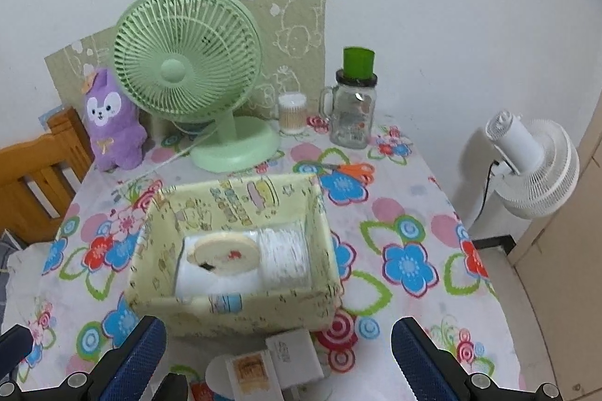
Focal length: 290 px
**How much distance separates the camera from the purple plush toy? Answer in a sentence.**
The z-distance from the camera to the purple plush toy is 44.3 cm.

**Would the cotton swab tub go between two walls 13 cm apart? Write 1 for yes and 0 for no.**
1

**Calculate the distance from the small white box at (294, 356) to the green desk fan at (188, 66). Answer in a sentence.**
The Euclidean distance from the small white box at (294, 356) to the green desk fan measures 35.0 cm.

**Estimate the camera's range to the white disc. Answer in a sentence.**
In this image, the depth of the white disc is roughly 26.5 cm.

